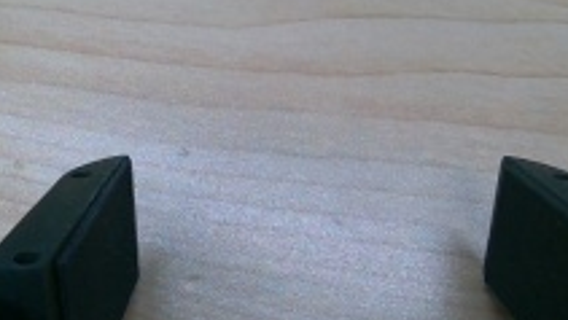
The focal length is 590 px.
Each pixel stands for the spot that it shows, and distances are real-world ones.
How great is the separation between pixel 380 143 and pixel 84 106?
64mm

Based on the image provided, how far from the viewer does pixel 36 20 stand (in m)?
0.14

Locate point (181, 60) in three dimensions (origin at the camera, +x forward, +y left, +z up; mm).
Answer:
(132, 23, 22)

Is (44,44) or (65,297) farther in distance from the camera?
(44,44)

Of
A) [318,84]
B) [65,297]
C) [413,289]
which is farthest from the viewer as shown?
[318,84]

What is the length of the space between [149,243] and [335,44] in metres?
0.06

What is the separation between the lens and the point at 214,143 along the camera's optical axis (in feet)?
0.40

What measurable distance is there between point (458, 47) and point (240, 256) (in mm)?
71

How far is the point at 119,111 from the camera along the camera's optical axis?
12.5cm

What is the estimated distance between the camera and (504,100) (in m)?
0.13

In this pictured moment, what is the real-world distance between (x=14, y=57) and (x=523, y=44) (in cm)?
11.7

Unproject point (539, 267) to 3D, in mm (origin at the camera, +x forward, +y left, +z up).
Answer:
(81, -35, -15)

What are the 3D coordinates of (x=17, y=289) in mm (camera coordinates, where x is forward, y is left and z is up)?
(62, 29, -14)

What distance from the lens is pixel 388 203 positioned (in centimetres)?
11.6

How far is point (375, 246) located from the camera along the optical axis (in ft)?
0.37

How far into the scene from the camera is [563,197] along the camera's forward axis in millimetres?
79

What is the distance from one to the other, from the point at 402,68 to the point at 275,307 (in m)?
0.06

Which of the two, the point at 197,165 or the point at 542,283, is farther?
the point at 197,165

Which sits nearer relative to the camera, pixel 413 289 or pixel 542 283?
pixel 542 283

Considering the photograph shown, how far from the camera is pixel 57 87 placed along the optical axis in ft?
0.42

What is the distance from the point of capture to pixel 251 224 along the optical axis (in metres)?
0.11

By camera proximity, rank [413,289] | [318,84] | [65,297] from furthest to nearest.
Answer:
[318,84] → [413,289] → [65,297]

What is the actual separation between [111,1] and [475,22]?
0.284 feet
